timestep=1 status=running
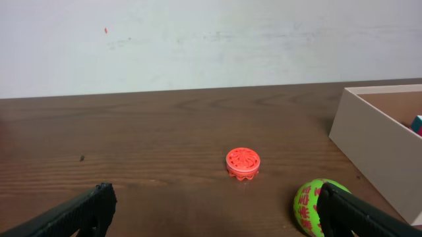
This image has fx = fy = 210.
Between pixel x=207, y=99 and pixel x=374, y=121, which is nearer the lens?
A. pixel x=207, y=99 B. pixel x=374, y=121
B

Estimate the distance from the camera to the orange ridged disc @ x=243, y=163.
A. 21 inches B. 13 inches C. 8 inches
B

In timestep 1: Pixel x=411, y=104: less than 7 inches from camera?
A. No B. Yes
A

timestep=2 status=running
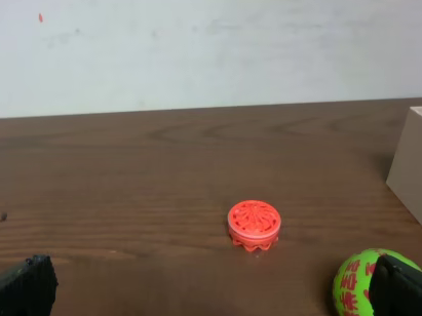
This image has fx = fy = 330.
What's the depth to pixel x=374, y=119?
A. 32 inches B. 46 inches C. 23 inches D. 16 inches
C

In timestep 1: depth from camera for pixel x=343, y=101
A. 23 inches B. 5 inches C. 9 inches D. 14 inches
D

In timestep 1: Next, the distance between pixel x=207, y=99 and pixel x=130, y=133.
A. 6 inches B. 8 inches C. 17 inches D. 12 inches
B

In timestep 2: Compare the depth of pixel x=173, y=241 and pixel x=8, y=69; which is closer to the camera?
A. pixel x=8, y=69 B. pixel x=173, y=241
B

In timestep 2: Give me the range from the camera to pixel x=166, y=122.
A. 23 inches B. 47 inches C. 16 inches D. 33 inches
A

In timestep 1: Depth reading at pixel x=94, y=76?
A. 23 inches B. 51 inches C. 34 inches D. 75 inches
A

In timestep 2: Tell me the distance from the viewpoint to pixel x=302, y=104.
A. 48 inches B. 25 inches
B

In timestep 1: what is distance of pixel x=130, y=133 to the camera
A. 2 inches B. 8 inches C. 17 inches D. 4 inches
C

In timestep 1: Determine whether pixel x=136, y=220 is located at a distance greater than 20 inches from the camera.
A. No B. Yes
A

